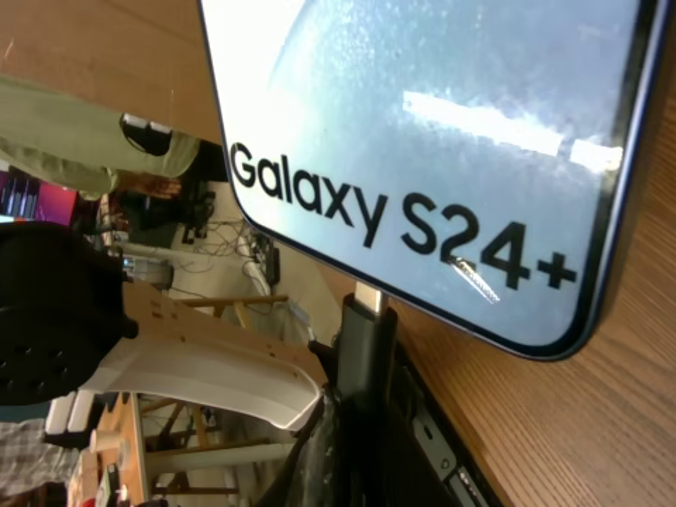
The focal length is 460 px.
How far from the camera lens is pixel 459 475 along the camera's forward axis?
0.44 meters

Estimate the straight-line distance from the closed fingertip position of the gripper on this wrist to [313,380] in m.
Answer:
0.31

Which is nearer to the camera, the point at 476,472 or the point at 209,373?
the point at 209,373

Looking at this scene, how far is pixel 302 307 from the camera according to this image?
2287 millimetres

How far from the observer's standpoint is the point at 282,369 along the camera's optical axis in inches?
14.68

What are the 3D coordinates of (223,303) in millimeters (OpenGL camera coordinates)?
(-619, -272, -2540)

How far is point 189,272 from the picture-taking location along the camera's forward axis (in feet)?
11.14

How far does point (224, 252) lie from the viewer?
3.25 meters

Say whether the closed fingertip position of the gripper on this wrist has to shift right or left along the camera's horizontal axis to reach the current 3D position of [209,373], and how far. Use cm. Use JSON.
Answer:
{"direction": "left", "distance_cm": 9.7}

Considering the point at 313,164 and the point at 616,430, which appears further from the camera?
the point at 616,430

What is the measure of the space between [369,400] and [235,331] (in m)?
0.29

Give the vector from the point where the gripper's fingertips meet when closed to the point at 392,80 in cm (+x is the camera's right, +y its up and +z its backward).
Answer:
(0.0, 5.6, 3.8)

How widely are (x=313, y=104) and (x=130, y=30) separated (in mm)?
763

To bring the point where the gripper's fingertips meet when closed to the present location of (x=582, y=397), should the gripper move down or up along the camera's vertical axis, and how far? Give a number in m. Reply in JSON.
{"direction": "down", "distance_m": 0.088}

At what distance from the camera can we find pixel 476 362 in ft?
1.53

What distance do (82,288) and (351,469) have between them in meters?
0.24

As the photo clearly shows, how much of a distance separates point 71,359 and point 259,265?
2540mm

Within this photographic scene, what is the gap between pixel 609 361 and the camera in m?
0.36

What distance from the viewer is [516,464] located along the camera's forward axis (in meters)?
0.41

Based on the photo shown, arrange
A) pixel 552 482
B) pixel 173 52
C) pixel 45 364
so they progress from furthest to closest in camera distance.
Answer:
1. pixel 173 52
2. pixel 552 482
3. pixel 45 364

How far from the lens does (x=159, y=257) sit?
3.18m

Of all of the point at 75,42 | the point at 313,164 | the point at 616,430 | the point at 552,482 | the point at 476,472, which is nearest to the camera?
the point at 313,164

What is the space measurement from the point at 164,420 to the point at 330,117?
101.40 inches

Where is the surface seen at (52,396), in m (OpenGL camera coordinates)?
(-0.159, -0.080, -0.266)

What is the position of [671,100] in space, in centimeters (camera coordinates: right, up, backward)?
(27.1, 12.4, -35.0)

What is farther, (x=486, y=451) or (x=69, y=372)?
(x=486, y=451)

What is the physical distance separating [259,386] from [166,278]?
3113mm
